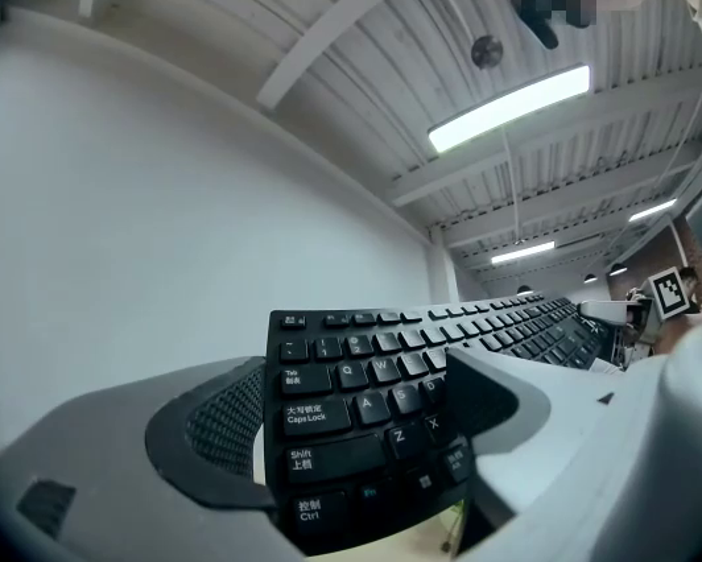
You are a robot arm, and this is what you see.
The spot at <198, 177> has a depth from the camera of 36.3 in.
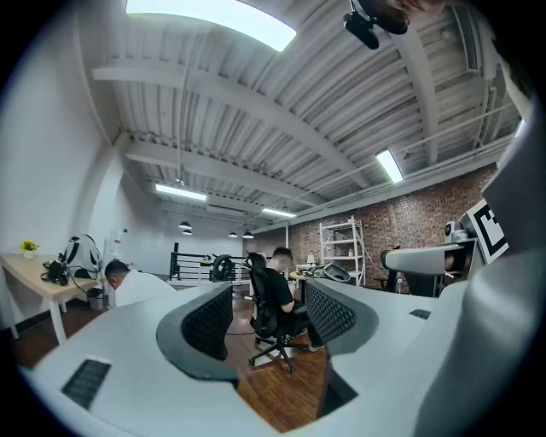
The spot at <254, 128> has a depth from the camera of 76.5 in.
